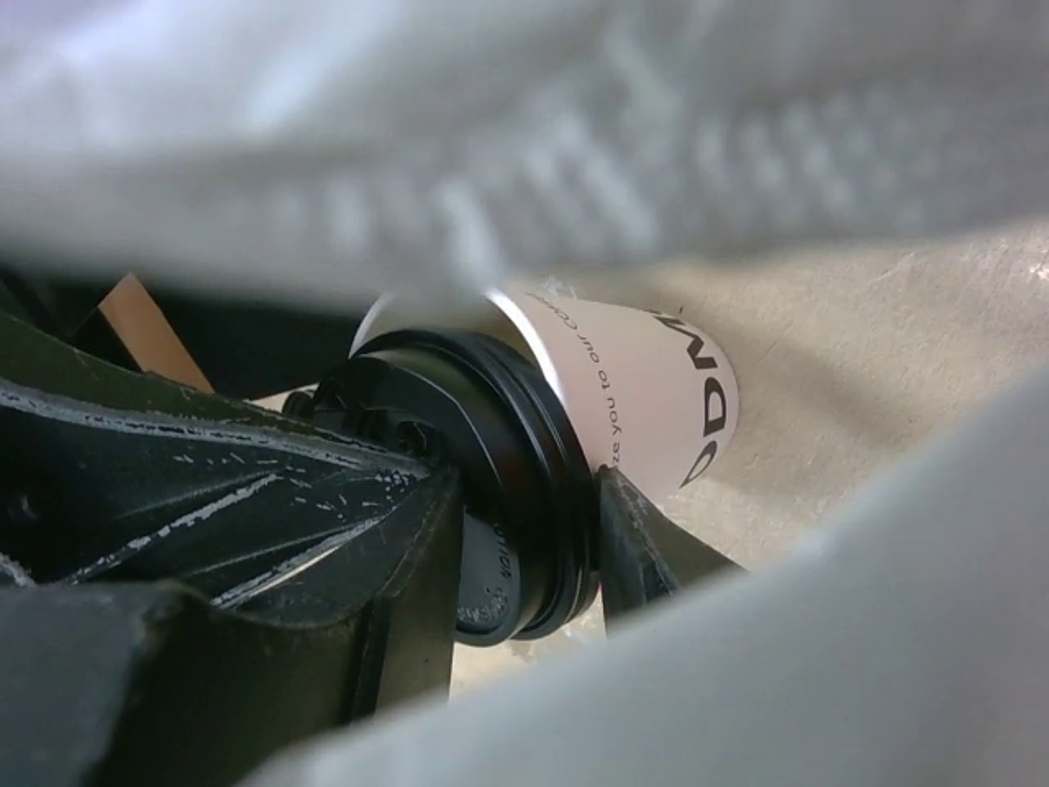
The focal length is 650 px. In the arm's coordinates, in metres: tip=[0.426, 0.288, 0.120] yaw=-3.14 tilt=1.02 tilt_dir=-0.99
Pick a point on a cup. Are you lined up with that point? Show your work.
Cup: pixel (649, 386)
Where the gripper would land if lowered straight down: (708, 441)
Offset right in the picture ≈ 0.008 m, after correcting for the viewing angle (in raw pixels, the point is left of the landing spot)
Offset up in the picture ≈ 0.021 m
Picture right, in the arm's axes = (cos(yaw), sin(yaw)) = (cos(-3.14), sin(-3.14)) = (-1.000, -0.002)
Picture up, in the arm's axes = (-sin(yaw), cos(yaw)) = (0.002, -1.000)
Move = offset right * picture right + offset up * picture up = 0.008 * (-1.000, -0.002) + 0.021 * (0.002, -1.000) = (-0.008, -0.021) m
Goal = tip + move = (0.426, 0.288) + (-0.008, -0.021) = (0.418, 0.267) m
Length of the move = sqrt((-0.008)^2 + (-0.021)^2) = 0.022 m
Lined up (within 0.02 m)? 0.022 >= 0.02, so no
